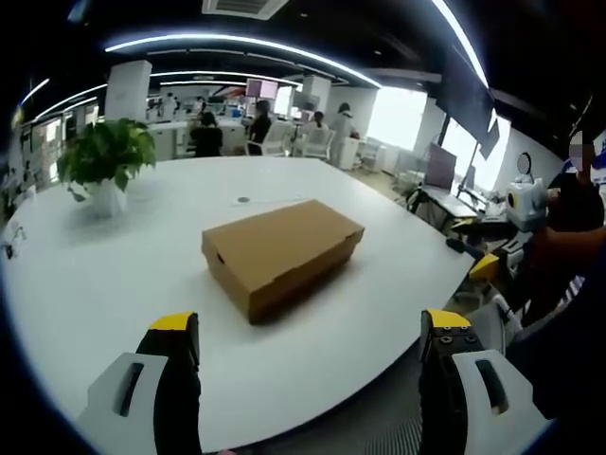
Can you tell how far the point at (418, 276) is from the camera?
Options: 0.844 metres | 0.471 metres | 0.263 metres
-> 0.471 metres
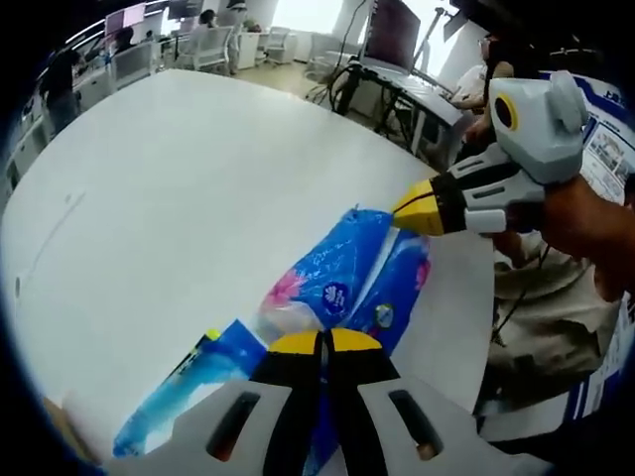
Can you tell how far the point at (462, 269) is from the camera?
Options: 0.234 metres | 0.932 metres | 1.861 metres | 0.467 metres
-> 0.234 metres
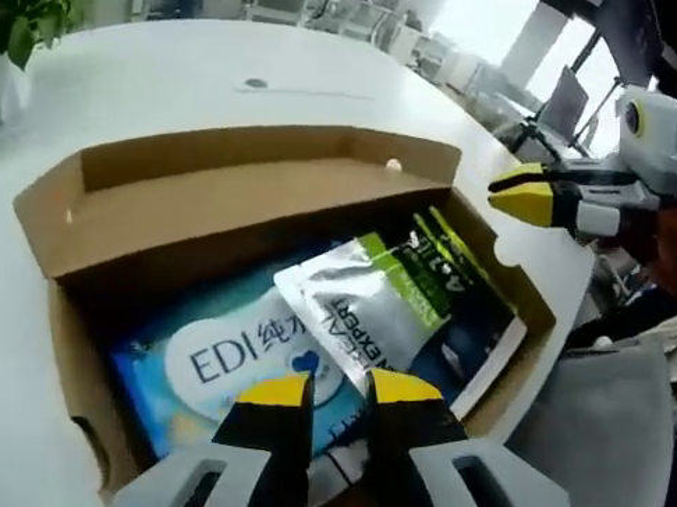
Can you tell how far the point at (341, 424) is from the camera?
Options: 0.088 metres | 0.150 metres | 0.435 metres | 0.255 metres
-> 0.150 metres
